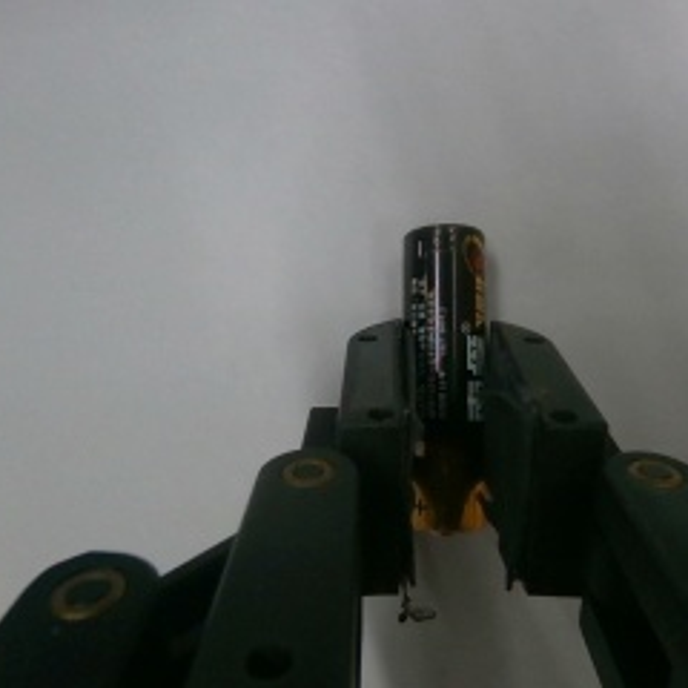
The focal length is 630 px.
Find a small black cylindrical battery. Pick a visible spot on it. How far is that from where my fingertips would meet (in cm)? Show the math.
Where the fingertips would meet: pixel (432, 379), depth ~ 11.2 cm
Small black cylindrical battery: pixel (445, 308), depth ~ 9.1 cm
Ahead = object depth - fingertip depth = 9.1 - 11.2 = -2.1 cm
Right of the fingertips ~ 0.0 cm
Down from the fingertips ~ -1.2 cm
Straight-line distance = sqrt(ahead**2 + right**2 + down**2) = sqrt((-2.1)**2 + 0.0**2 + (-1.2)**2) = 2.4 cm
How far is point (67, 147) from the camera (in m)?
0.119
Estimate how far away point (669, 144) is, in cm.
11.8
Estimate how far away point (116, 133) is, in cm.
11.9
